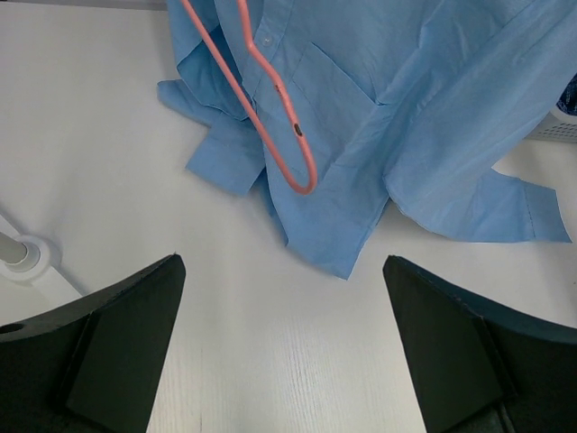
- What is the lateral distance, with direction, from the gripper tips to the cloth near <413, 94>? Answer in a sentence.
- In the left-right direction, the cloth near <413, 94> is displaced from the claw by 11.3 centimeters right.
- If the gripper moves 10 centimeters in the direction it points, is it still short of the cloth near <413, 94>, or not?
- yes
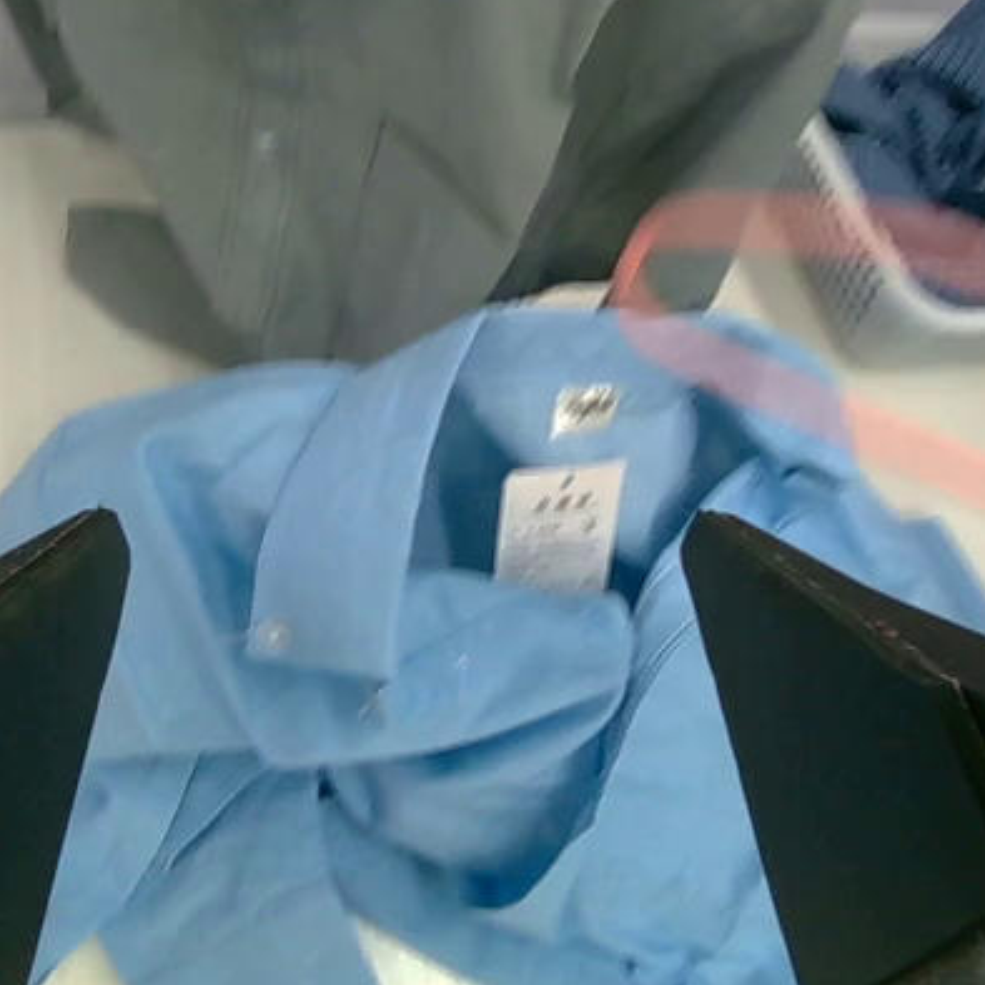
- What is the lateral distance, with direction, from the gripper tips to the cloth near <404, 51>? Answer in a sentence.
- In the left-right direction, the cloth near <404, 51> is displaced from the claw by 0.6 centimeters left.
- If the gripper moves 31 centimeters in the direction it points, is it still short of the cloth near <404, 51>, or not?
- no
